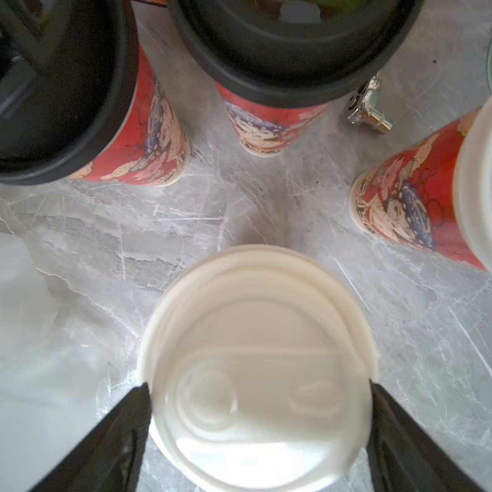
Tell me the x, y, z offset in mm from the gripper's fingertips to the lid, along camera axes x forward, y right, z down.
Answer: (-8, 2, -10)
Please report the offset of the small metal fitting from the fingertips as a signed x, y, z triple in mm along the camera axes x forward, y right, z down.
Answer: (141, 100, -159)
